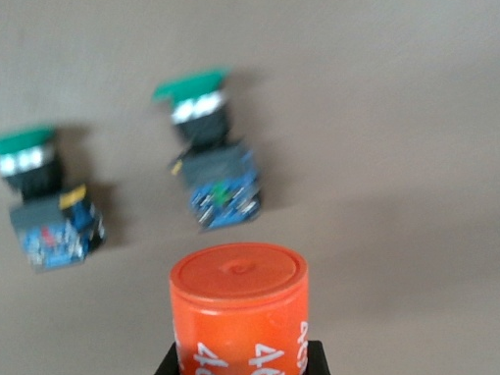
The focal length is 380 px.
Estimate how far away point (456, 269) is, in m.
0.23
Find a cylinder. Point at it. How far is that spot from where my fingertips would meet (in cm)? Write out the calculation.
Where the fingertips would meet: at (247, 361), depth ≈ 16.4 cm
Cylinder: at (239, 295), depth ≈ 11.0 cm
Forward = object depth - fingertip depth = 11.0 - 16.4 = -5.4 cm
Right of the fingertips ≈ 0.1 cm
Down from the fingertips ≈ -4.0 cm
Straight-line distance = sqrt(forward^2 + right^2 + down^2) = sqrt((-5.4)^2 + 0.1^2 + (-4.0)^2) = 6.7 cm
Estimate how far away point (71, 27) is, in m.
0.20
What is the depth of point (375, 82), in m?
0.20
